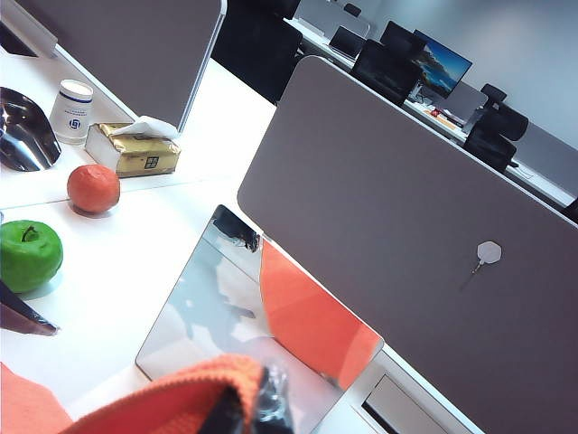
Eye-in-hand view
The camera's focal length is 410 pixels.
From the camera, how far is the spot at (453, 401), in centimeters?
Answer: around 63.9 centimeters
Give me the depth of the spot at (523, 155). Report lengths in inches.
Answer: around 141.6 inches
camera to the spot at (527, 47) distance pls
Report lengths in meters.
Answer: around 3.925 meters
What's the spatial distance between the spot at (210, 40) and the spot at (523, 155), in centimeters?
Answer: around 355.3 centimeters
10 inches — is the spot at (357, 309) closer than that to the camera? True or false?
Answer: false
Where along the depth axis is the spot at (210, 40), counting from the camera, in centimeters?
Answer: around 77.4 centimeters
